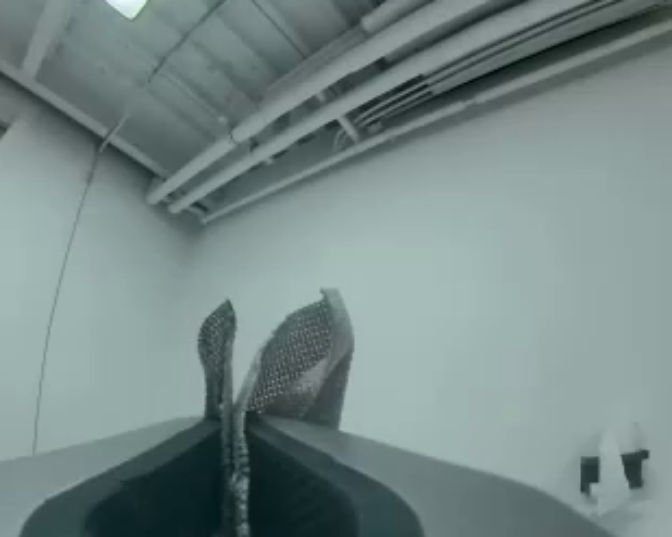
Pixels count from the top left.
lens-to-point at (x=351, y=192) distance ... 1.9 m
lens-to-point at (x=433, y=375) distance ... 1.3 m
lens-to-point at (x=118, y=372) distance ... 1.8 m
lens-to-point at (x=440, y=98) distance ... 1.7 m
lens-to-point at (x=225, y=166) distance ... 2.1 m
